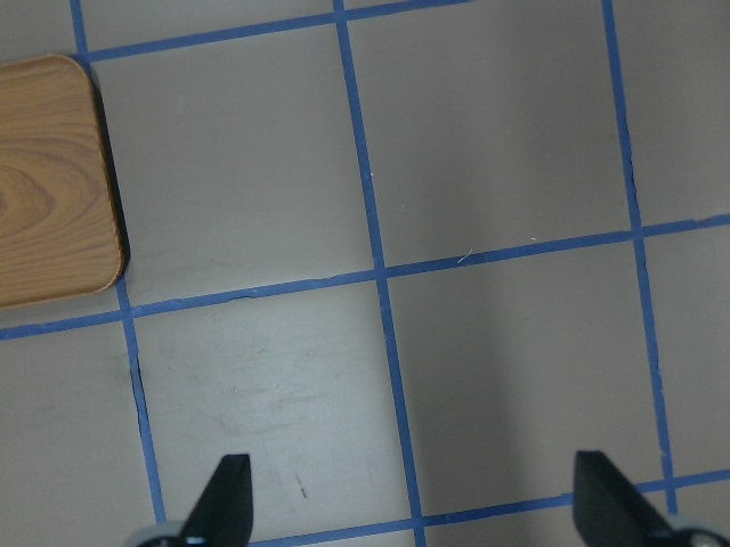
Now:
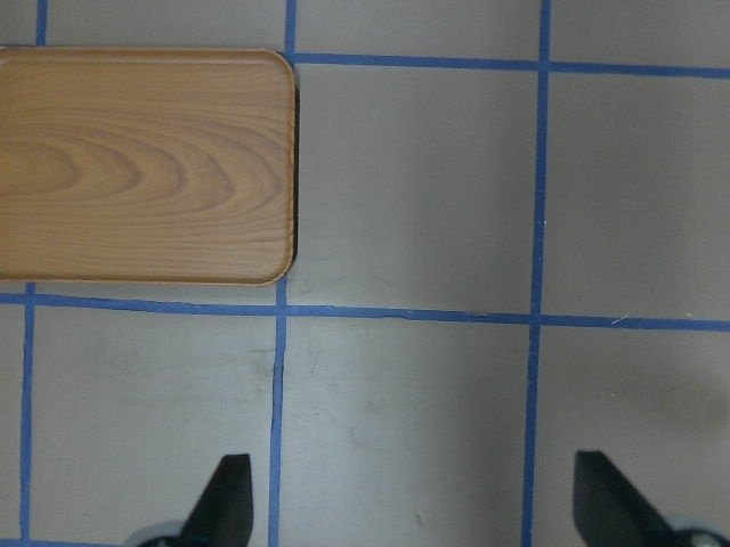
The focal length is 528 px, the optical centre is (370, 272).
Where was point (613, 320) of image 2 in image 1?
[457, 259]
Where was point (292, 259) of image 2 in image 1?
[124, 260]
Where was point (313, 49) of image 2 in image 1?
[105, 45]
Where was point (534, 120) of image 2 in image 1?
[340, 73]
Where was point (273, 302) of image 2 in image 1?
[116, 307]
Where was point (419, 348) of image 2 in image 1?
[270, 324]
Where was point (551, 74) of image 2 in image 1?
[349, 23]
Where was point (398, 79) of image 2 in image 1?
[196, 58]
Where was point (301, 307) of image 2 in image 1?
[146, 306]
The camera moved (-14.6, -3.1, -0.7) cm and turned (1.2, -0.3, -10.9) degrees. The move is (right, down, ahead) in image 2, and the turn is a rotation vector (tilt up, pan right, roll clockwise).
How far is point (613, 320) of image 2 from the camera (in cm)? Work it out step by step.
Same point in image 1: (457, 259)
Lens distortion: small
Without the rotation = (457, 259) rotated by (-1.2, 0.3, 10.9) degrees = (460, 287)
Parallax in x = 460 - 613 = -153 px
Pixels from centre = 460 - 370 = 90 px
Depth = (focal length * move right - pixels from centre * move ahead) / parallax = (528 * (-14.6) - 90 * (-0.7)) / (-153) = (-7708.8 - (-63)) / (-153) = -7645.8 / (-153) = 50.0 cm
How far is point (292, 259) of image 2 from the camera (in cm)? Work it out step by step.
Same point in image 1: (124, 260)
Lens distortion: small
Without the rotation = (124, 260) rotated by (-1.2, 0.3, 10.9) degrees = (133, 225)
Parallax in x = 133 - 292 = -159 px
Pixels from centre = 133 - 370 = -237 px
Depth = (focal length * move right - pixels from centre * move ahead) / parallax = (528 * (-14.6) - (-237) * (-0.7)) / (-159) = (-7708.8 - 165.9) / (-159) = -7874.7 / (-159) = 49.5 cm
